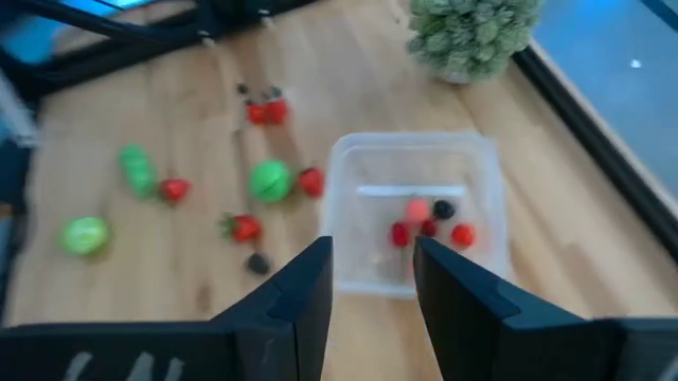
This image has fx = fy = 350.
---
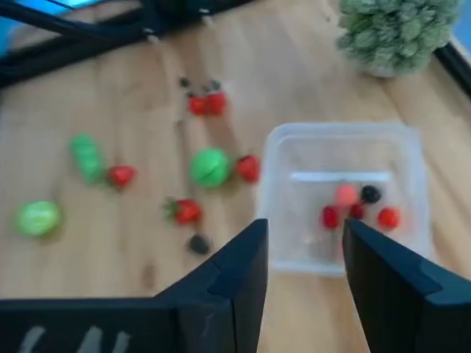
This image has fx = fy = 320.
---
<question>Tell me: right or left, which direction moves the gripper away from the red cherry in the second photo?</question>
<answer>left</answer>
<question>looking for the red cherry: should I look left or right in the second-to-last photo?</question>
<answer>right</answer>
